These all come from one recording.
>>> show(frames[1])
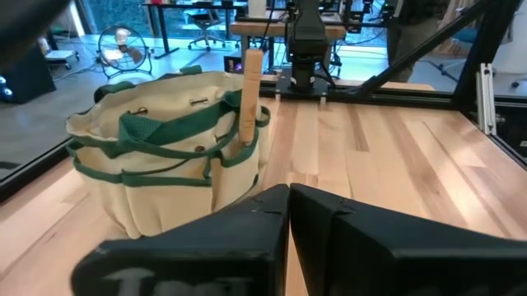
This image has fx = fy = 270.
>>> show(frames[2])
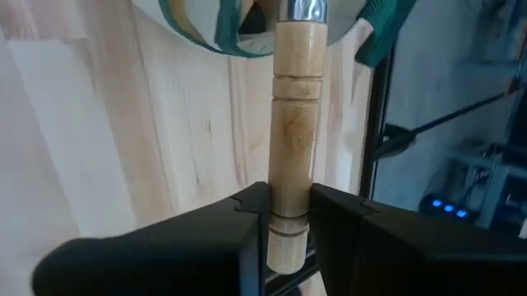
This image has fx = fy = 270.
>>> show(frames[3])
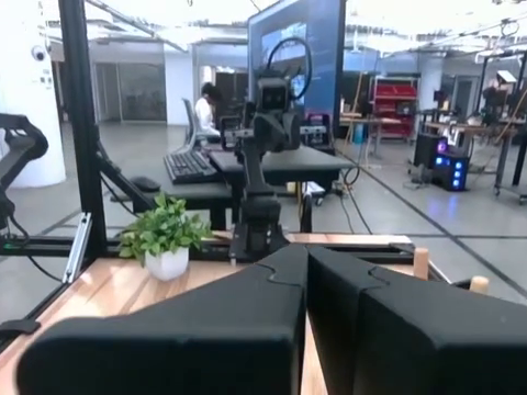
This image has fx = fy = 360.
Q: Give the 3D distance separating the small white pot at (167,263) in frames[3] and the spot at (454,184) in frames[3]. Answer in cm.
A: Somewhere around 502.0 cm.
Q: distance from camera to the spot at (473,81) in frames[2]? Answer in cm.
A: 280.1 cm.
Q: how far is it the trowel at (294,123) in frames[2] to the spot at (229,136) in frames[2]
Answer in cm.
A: My estimate is 20.8 cm.
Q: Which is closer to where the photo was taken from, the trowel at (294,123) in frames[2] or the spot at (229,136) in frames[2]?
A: The trowel at (294,123) in frames[2] is closer.
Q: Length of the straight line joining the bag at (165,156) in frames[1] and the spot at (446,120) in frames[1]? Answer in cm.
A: Best guess: 57.8 cm.
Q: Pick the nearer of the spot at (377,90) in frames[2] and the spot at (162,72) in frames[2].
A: That would be the spot at (162,72) in frames[2].
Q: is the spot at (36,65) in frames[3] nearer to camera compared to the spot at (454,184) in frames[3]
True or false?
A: true
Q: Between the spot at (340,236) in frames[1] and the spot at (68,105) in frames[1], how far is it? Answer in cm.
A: Around 333.8 cm.
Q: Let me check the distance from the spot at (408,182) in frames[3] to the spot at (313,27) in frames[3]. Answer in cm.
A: That's roughly 456.3 cm.
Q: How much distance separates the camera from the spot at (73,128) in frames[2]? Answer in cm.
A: I'd estimate 20.1 cm.
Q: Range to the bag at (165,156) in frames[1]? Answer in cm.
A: It's about 22.3 cm away.
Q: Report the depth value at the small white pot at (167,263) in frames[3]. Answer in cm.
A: The camera is 70.7 cm from the small white pot at (167,263) in frames[3].
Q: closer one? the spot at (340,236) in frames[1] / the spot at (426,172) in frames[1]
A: It's the spot at (340,236) in frames[1].
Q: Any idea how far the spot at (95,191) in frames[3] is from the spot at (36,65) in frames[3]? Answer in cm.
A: Straight line: 384.9 cm.
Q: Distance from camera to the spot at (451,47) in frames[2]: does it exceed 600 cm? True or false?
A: false
